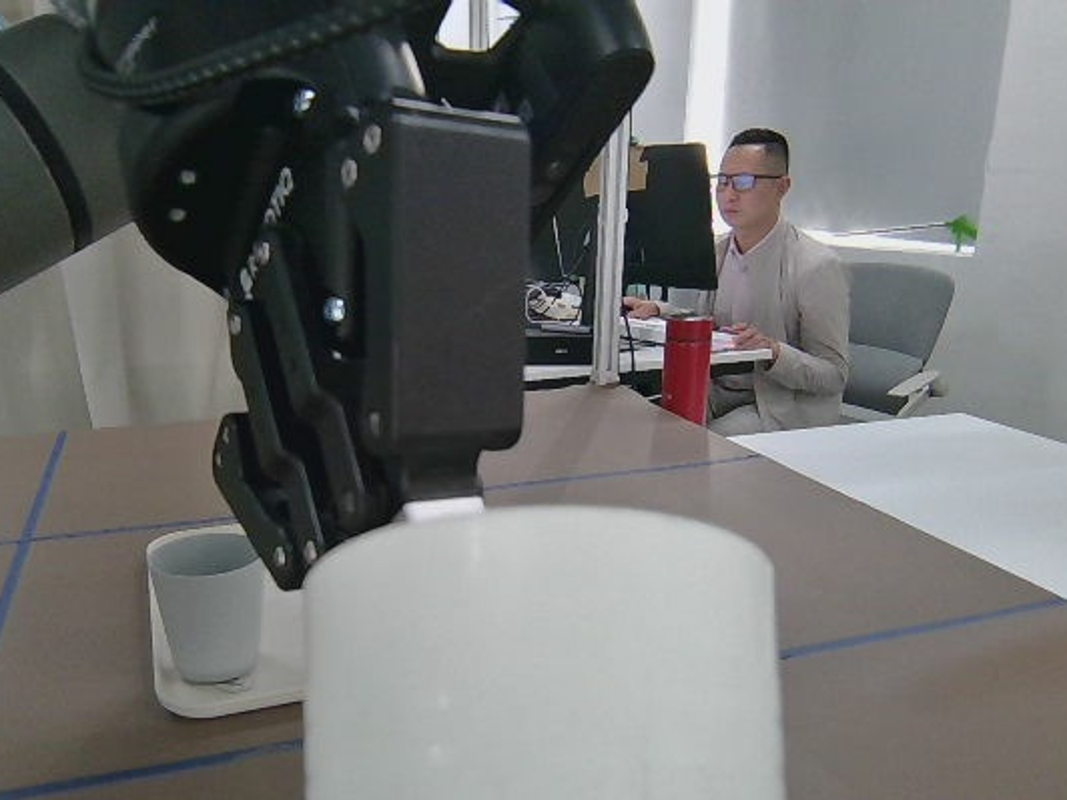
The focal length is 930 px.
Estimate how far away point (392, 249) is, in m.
0.159
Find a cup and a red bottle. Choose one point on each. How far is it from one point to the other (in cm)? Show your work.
Cup: pixel (205, 572), depth ≈ 64.2 cm
Red bottle: pixel (686, 351), depth ≈ 128.4 cm
Gap across the image ≈ 54.9 cm
Depth gap = 128.4 − 64.2 = 64.2 cm
Total distance = √(gap across the image² + depth gap²) = √(54.9² + 64.2²) = 84.5 cm
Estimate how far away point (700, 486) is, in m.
0.992
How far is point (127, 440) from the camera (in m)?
1.187
